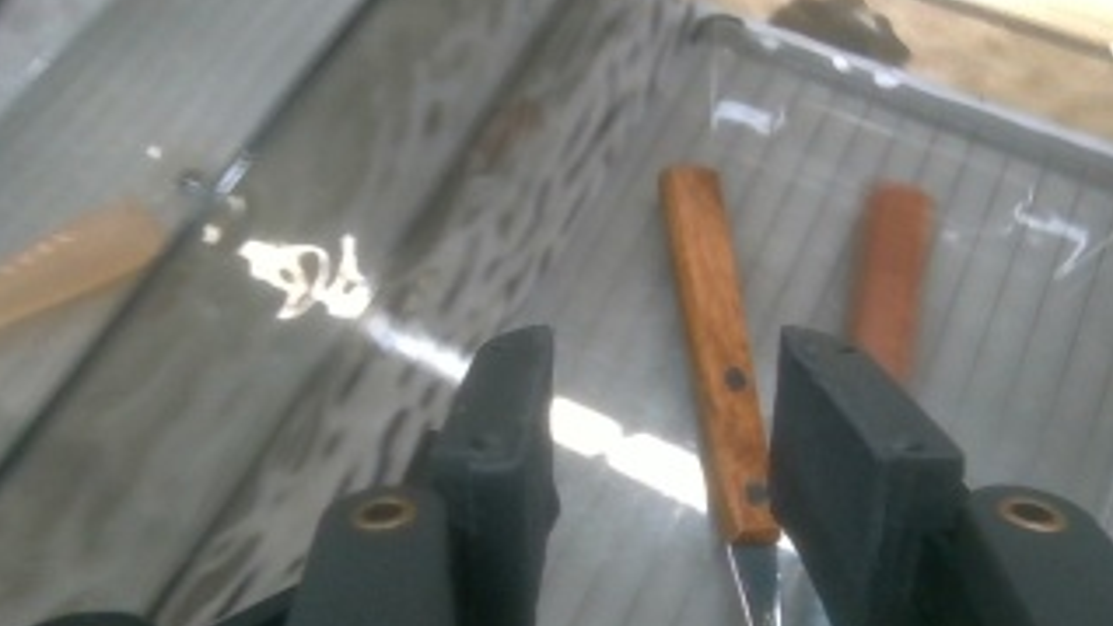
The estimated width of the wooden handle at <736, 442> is 0.5 in.
